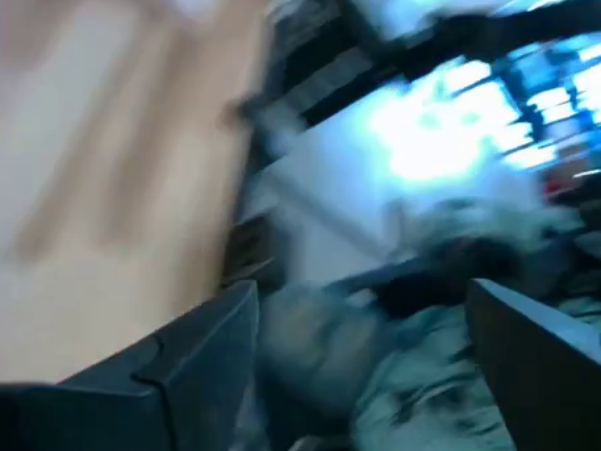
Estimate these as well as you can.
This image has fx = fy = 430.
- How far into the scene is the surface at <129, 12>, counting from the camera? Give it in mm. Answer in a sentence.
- The surface at <129, 12> is at a depth of 310 millimetres.
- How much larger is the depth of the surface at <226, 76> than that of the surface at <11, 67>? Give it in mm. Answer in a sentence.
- The surface at <226, 76> is farther from the camera than the surface at <11, 67> by 124 millimetres.
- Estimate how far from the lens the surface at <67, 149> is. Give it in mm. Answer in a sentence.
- The scene depth at the surface at <67, 149> is 245 millimetres.
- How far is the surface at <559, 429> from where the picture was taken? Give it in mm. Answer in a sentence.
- The surface at <559, 429> appears at a camera distance of 69 millimetres.
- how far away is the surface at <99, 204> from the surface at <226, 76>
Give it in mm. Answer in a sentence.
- The distance of the surface at <226, 76> from the surface at <99, 204> is about 169 millimetres.
